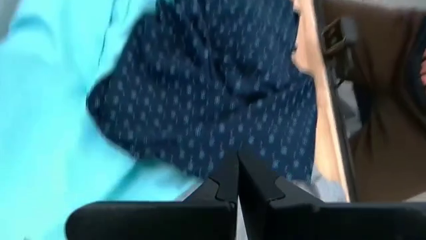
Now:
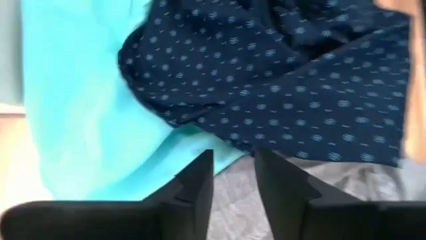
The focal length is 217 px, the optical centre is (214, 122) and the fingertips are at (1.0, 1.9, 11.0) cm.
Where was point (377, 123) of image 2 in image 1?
[296, 152]
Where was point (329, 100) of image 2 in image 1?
[261, 136]
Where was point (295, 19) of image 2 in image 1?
[235, 76]
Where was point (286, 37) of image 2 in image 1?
[228, 88]
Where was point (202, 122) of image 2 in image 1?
[163, 155]
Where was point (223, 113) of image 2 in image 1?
[180, 147]
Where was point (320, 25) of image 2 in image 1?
[252, 81]
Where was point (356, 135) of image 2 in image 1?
[281, 161]
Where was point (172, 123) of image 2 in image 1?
[136, 156]
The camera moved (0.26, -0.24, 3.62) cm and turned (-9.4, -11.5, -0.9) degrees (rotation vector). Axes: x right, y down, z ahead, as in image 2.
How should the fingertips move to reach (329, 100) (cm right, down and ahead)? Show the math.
Same point in image 1: (261, 136)
Lens distortion: small
With the camera's turn undone = (261, 136) rotated by (9.4, 11.5, 0.9) degrees = (310, 101)
Parallax in x = 310 − 329 = -19 px
Pixels from centre = 310 − 214 = 96 px
Depth = (focal length × move right − pixels from centre × move ahead) / parallax = (217 × 0.26 − 96 × 3.62) / (-19) = (56.42 − 347.52) / (-19) = -291.1 / (-19) = 15.3 cm
Right of the camera = (x − centre x) × depth / focal length = (329 − 214) × 15.3 / 217 = 8.1 cm
Down from the camera = (y − centre y) × depth / focal length = (100 − 122) × 15.3 / 217 = -1.6 cm
From the fingertips = (right, down, depth) − fingertips = (8.1, -1.6, 15.3) − (1.0, 1.9, 11.0) = (7.1, -3.5, 4.3) cm
Would closing now pinch that exact spot? no
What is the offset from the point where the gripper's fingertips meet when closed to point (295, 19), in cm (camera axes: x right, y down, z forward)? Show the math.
Same point in image 1: (235, 76)
Lens distortion: small, but the parallax is too slight for a reliable depth
Estimated depth ≈ 15.8 cm
Right of the camera = (x − centre x) × depth / focal length = (295 − 214) × 15.8 / 217 = 5.9 cm
Down from the camera = (y − centre y) × depth / focal length = (19 − 122) × 15.8 / 217 = -7.5 cm
From the fingertips = (right, down, depth) − fingertips = (5.9, -7.5, 15.8) − (1.0, 1.9, 11.0) = (4.9, -9.4, 4.8) cm
Would closing now pinch that exact spot? no
